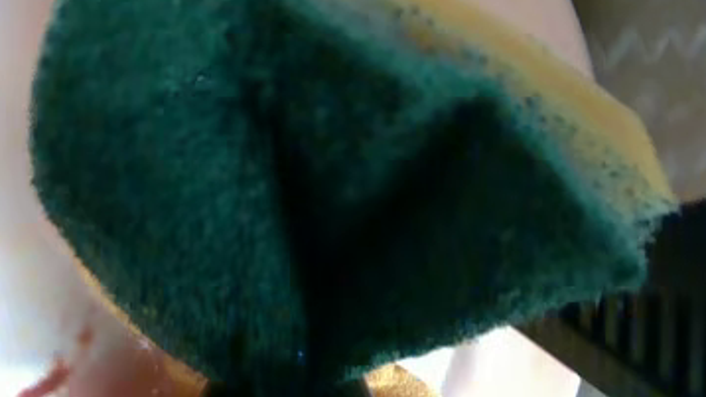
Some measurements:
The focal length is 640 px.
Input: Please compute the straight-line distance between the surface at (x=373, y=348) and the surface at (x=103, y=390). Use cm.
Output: 4.8 centimeters
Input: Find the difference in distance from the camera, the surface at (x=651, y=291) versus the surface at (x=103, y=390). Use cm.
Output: 2.4 centimeters
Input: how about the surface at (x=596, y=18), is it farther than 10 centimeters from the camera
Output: Yes
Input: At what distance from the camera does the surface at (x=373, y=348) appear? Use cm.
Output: 8.3 centimeters
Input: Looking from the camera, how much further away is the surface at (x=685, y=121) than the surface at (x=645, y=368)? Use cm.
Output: 5.6 centimeters
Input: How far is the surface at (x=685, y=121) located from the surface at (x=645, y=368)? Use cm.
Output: 8.6 centimeters
